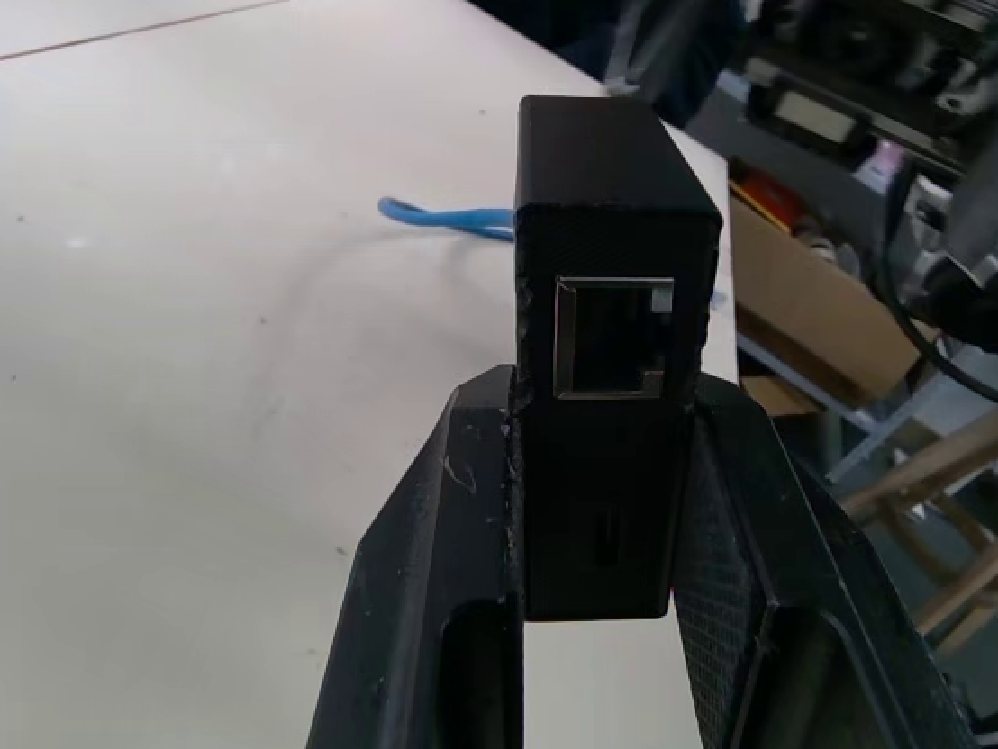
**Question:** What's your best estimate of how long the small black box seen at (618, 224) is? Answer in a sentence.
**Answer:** It's 7.1 cm long.

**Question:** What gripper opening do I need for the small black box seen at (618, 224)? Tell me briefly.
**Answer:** Looks like 2.0 cm.

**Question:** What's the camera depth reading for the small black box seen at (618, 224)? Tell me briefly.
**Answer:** Close to 7.3 cm.

